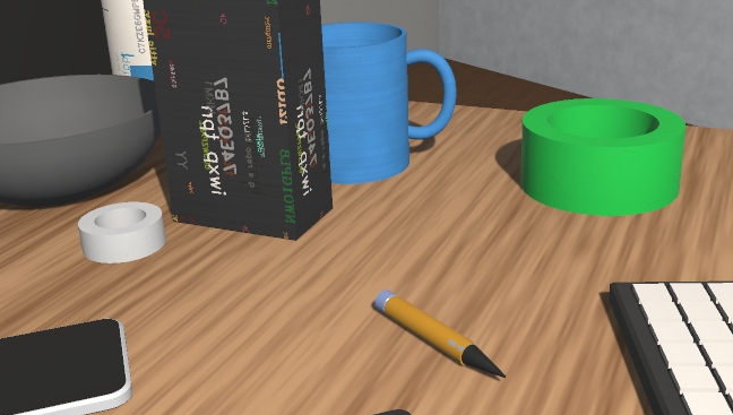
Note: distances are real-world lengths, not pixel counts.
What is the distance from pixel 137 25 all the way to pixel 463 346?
1.433 feet

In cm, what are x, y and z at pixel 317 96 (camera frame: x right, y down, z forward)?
(-3.2, -7.1, 55.7)

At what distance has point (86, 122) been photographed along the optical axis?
2.357 ft

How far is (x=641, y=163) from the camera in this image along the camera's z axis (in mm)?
557

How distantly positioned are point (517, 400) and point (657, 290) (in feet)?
0.349

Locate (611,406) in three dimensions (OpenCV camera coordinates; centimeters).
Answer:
(10.8, 8.8, 38.5)

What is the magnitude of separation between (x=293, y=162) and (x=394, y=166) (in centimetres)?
13.0

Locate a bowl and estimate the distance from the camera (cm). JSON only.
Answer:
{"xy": [37, 120], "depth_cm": 71.3}

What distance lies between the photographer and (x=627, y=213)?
0.570m

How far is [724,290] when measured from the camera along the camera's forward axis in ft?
1.446

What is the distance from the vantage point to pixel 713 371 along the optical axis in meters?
0.382

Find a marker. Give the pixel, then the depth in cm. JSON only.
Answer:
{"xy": [434, 333], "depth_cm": 42.8}

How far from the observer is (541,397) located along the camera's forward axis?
39.3 cm

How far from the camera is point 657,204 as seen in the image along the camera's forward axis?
1.886 ft

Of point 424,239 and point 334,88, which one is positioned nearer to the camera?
point 424,239

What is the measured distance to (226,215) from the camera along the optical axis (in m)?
0.570

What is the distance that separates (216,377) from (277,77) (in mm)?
186

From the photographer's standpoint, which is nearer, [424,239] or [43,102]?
[424,239]

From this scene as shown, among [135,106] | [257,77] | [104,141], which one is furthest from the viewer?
[135,106]
